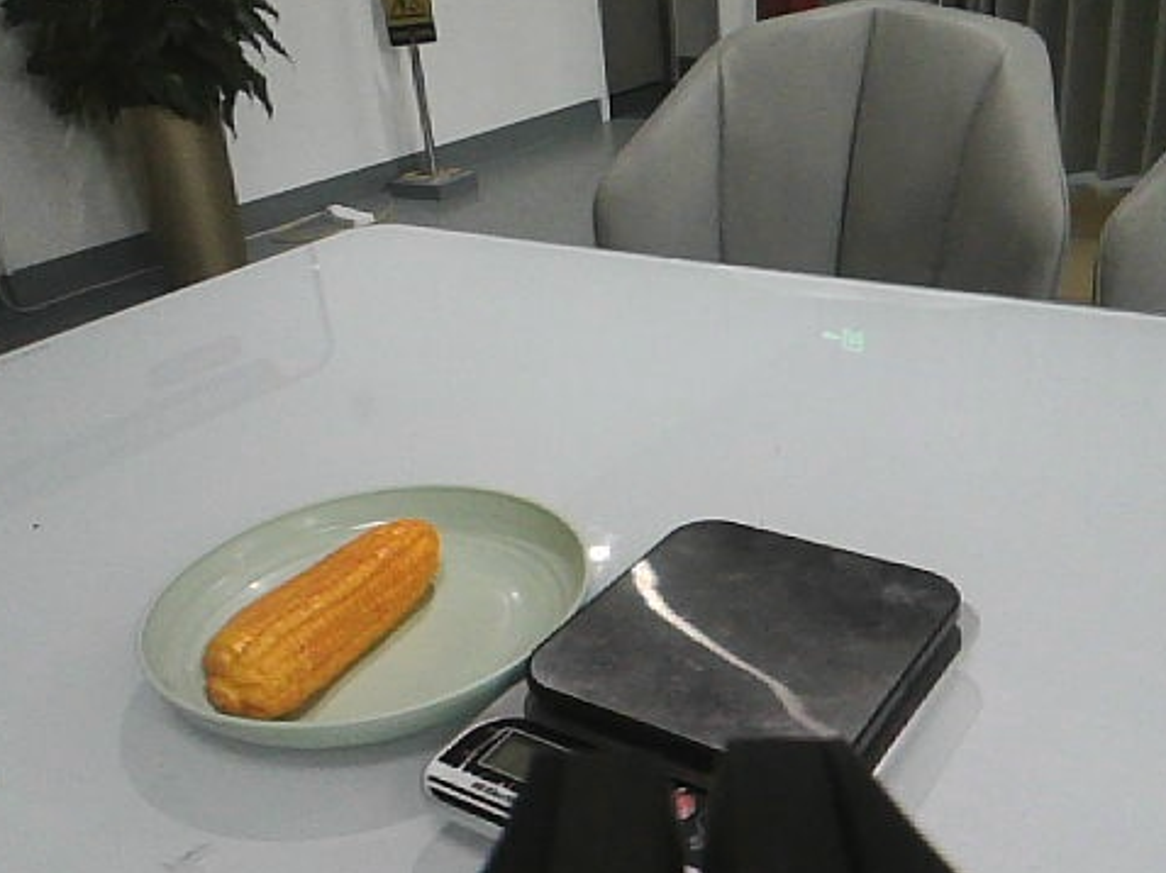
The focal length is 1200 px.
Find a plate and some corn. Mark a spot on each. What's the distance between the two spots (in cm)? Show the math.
Plate: pixel (511, 581), depth ≈ 57.7 cm
Corn: pixel (293, 642), depth ≈ 49.0 cm
Difference in the image plane ≈ 7.9 cm
Depth difference = 57.7 - 49.0 = 8.7 cm
Total distance = √(difference in the image plane² + depth difference²) = √(7.9² + 8.7²) = 11.8 cm
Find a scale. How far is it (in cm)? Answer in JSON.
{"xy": [737, 632], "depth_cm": 47.4}
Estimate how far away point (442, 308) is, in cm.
97.8
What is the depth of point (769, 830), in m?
0.101
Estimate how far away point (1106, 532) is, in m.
0.600
